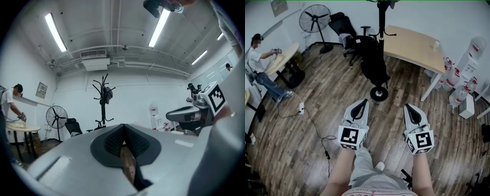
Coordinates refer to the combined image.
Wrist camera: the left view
<question>Depth comparison between the surface at (89, 70) and the dark bag near (107, 93): which is farther?</question>
<answer>The surface at (89, 70).</answer>
<question>Find the distance between the coat rack near (102, 104) and the camera.</question>
<answer>0.77 m.</answer>
<question>In the actual world, the surface at (97, 120) is how far from the coat rack near (102, 104)?</question>
<answer>1.25 m.</answer>
<question>Which lies at a shorter distance from the camera: the surface at (140, 102) or the surface at (97, 120)?</question>
<answer>The surface at (97, 120).</answer>
<question>Work out how far the surface at (124, 94) is from the camera's viewpoint.</question>
<answer>2.03 m.</answer>
<question>Quick check: how far is the surface at (111, 53) from the dark bag near (107, 93)?</question>
<answer>1.80 m.</answer>
<question>What's the distance to the surface at (111, 53) from the camera position?</question>
<answer>1.78 m.</answer>
